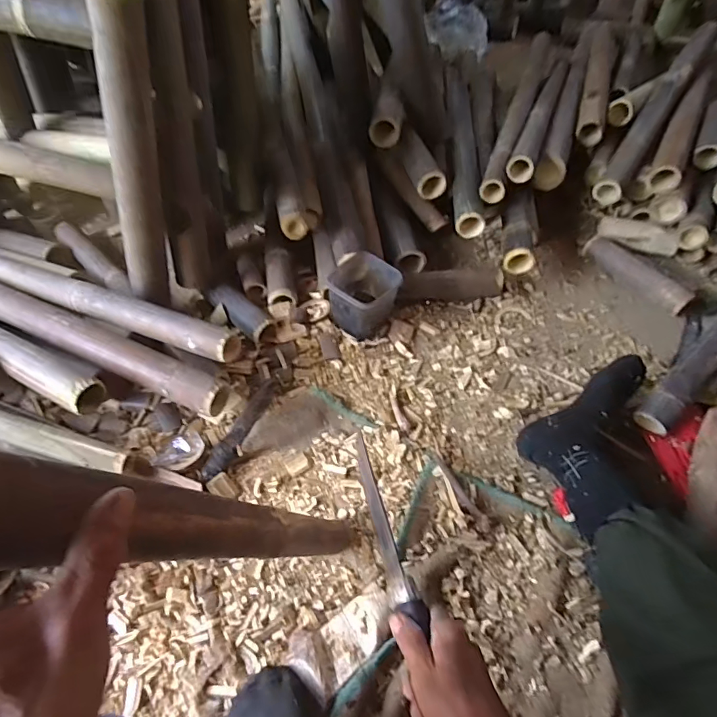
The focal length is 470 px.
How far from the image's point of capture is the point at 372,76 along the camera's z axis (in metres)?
1.41

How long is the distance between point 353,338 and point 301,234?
223mm

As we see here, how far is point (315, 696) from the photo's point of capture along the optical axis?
530 mm

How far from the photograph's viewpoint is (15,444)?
0.69 meters

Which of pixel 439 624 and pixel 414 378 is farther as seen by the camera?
pixel 414 378

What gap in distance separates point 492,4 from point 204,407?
1773 mm

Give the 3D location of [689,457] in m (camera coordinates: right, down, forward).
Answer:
(0.509, 0.157, 0.750)

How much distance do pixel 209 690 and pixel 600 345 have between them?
2.863 ft

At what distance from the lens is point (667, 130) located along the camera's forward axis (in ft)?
3.67

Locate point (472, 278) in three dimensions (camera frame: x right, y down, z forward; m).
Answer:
(0.228, -0.158, 0.988)

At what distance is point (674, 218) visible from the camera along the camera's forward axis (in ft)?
3.38

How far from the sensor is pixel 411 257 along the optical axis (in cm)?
104.8

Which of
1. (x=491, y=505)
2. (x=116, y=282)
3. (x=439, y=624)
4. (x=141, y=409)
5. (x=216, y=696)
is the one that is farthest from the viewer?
(x=116, y=282)

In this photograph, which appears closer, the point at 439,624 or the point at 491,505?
the point at 439,624

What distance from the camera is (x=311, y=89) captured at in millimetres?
1340

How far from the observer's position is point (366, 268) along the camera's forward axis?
948mm

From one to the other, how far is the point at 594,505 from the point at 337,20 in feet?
3.35

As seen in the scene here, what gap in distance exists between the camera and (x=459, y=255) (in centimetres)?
107.7

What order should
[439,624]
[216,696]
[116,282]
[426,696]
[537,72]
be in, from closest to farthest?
[426,696] → [439,624] → [216,696] → [116,282] → [537,72]

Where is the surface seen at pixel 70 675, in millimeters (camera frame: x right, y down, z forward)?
(-134, 147, 196)

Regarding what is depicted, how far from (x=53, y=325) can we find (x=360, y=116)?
809mm

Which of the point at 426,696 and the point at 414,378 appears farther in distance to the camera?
the point at 414,378

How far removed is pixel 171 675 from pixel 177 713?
4.5 cm
